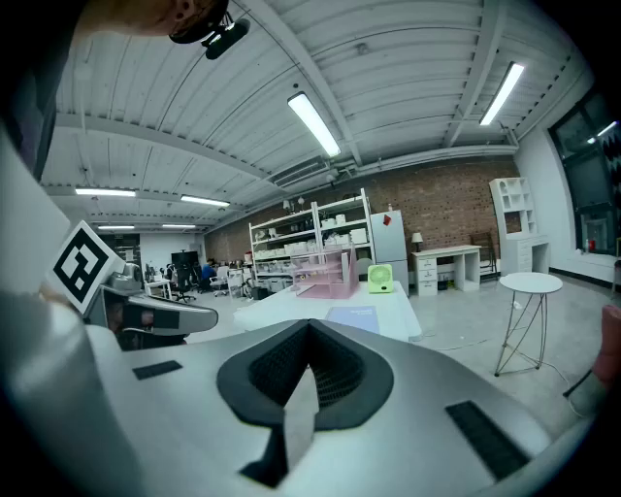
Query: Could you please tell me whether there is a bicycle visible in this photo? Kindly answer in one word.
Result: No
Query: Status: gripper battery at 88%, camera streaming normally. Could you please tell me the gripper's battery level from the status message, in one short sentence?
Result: The gripper's battery is at 88%.
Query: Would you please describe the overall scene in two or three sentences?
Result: This is a wide-angle view of a large indoor workspace with a brick wall, metal shelving and long ceiling lights. A white table holding a pink rack and a few other items stands in the middle, with a small round table to the right. Parts of the gripper fill the foreground, and desks and chairs can be seen farther back on the left.
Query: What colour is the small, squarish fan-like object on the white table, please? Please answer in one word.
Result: Green
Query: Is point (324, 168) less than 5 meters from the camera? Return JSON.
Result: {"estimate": true}
